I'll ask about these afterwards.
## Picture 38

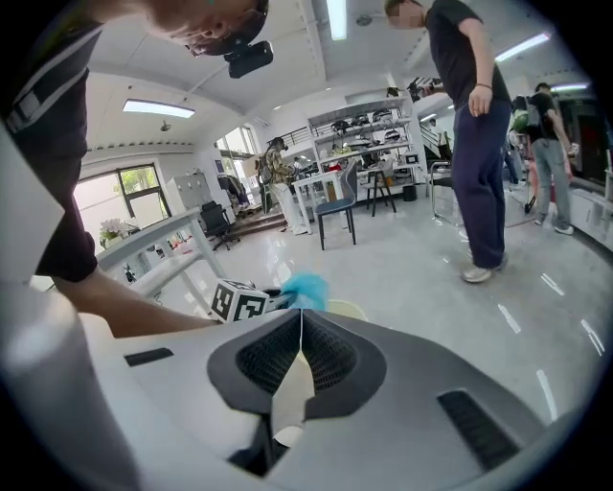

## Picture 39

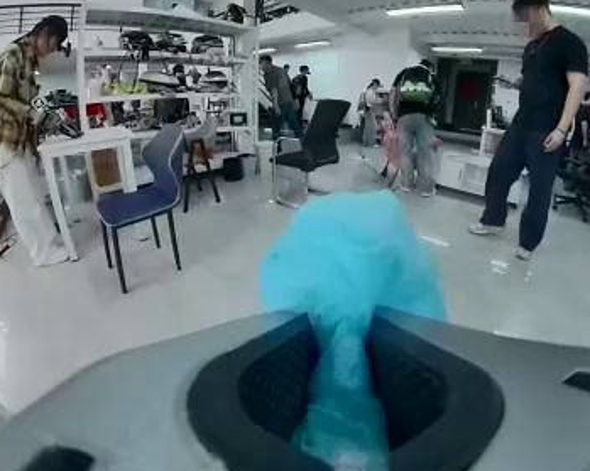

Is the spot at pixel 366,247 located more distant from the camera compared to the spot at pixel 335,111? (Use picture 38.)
no
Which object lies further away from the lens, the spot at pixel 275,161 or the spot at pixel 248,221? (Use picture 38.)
the spot at pixel 248,221
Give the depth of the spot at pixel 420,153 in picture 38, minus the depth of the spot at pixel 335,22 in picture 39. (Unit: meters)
-1.90 metres
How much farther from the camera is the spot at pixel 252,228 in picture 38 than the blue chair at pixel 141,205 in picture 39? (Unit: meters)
2.01 metres
